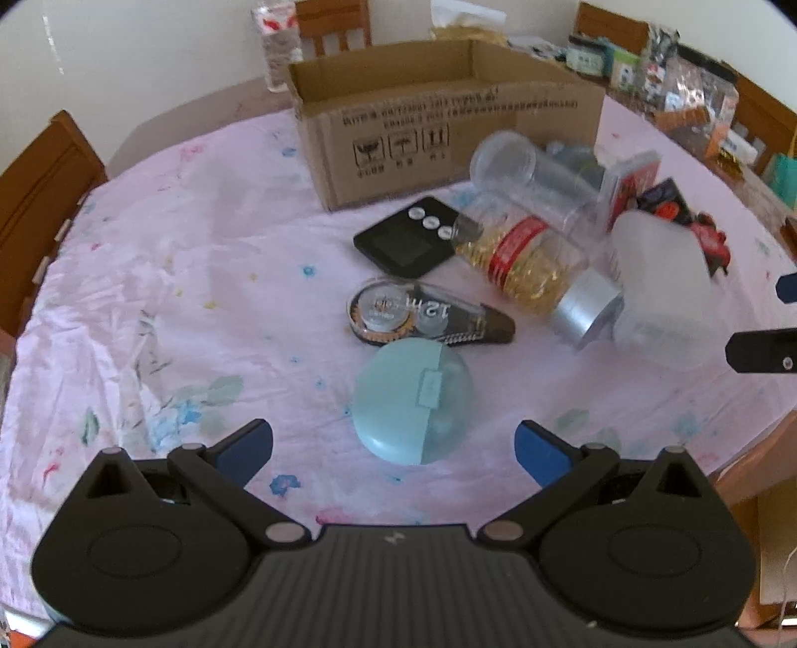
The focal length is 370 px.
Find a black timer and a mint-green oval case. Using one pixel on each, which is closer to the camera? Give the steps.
Black timer: at (406, 242), depth ≈ 22.1 cm
Mint-green oval case: at (410, 401), depth ≈ 14.6 cm
Depths: 14.6 < 22.1
Closer to the camera: mint-green oval case
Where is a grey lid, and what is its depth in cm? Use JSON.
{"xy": [586, 307], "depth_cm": 15.1}
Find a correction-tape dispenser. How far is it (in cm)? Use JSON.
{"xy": [424, 313], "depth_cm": 18.5}
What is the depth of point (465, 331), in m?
0.180
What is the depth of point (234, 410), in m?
0.170
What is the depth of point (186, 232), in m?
0.257
